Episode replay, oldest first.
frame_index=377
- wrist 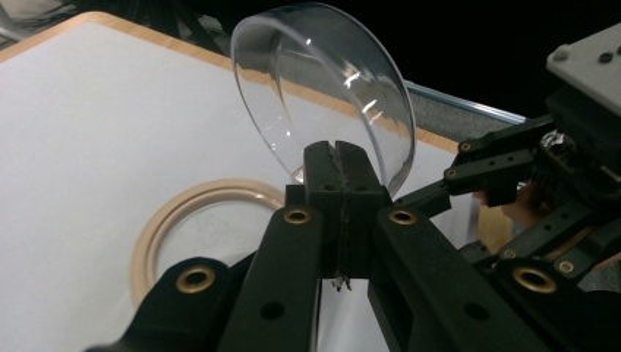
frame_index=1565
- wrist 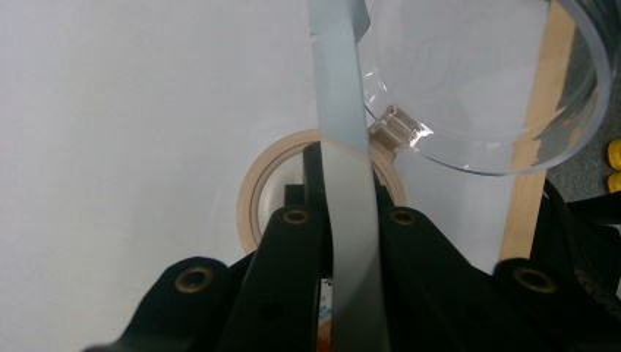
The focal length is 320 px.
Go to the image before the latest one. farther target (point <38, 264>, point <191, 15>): Point <191, 15>
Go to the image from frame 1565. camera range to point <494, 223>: 24.7 centimetres
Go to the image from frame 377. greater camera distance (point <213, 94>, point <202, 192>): Point <213, 94>
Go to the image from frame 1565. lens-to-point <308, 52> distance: 25.4 centimetres
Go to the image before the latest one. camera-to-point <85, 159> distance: 27.3 centimetres
